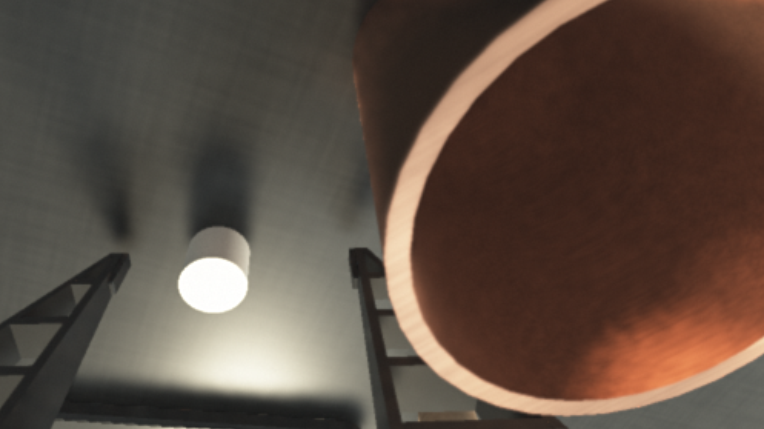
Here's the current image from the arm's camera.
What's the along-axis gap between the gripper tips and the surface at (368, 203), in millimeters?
Estimated 8 mm.
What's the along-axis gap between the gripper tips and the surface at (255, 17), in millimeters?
Estimated 6 mm.
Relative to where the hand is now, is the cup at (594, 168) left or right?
right
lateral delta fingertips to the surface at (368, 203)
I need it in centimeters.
Roughly 4 cm right.
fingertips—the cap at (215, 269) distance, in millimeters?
The gap is 14 mm.
